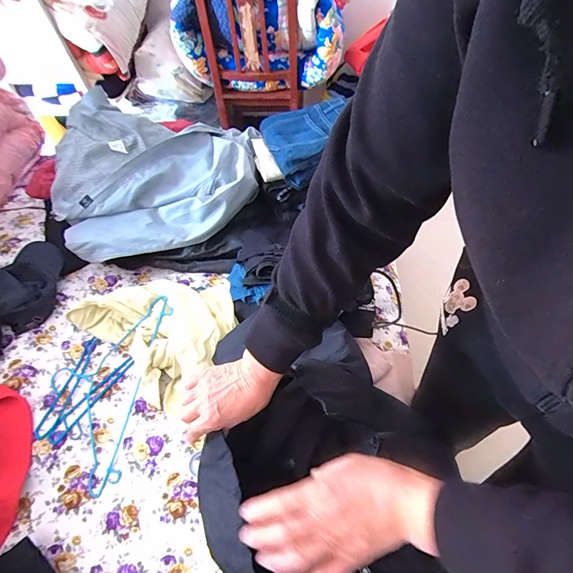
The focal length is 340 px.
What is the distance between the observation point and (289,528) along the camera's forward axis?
32.3cm

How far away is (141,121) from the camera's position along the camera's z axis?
96.9cm

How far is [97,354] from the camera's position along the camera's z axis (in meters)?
0.794

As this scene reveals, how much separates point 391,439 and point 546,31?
0.593 m

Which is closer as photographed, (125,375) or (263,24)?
(125,375)

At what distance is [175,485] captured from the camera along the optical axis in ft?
2.091

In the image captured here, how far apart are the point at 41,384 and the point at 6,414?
0.078m

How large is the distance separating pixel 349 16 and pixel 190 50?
2.407 ft

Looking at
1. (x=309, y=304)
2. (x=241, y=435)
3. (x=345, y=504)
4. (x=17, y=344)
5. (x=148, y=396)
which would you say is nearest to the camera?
(x=345, y=504)

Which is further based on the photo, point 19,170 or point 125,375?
point 19,170

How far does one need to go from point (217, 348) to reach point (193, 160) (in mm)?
556

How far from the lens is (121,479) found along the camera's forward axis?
64.9 centimetres

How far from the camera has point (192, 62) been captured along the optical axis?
143.5 centimetres

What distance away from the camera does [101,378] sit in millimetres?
768

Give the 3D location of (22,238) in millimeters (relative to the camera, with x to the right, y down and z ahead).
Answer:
(-783, -141, 1018)

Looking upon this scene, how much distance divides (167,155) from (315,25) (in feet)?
2.786

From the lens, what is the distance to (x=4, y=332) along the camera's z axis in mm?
810

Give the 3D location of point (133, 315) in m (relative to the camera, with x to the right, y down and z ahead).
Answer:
(-0.354, 0.068, 0.793)

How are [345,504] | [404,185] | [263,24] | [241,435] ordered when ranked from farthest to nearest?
[263,24] > [241,435] > [345,504] > [404,185]

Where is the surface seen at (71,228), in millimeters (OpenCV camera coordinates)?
(-546, -148, 872)

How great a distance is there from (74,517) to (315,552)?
53.8cm

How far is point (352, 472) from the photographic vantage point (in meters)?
0.338

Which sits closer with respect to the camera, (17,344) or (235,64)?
(17,344)
